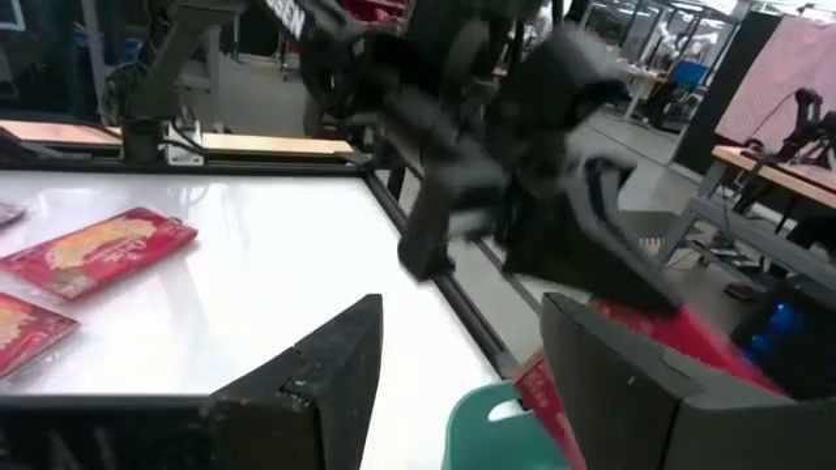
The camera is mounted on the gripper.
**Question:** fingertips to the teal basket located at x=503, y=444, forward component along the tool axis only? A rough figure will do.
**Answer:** I'd say 16 centimeters.

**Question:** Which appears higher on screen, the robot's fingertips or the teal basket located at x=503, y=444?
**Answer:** The robot's fingertips are higher in the 2D image.

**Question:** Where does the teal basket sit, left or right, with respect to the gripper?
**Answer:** Right, I think.

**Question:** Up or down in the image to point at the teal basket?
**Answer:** Shift down.

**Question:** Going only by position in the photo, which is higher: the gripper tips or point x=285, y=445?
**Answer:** In the photo, the gripper tips appear higher than point x=285, y=445.

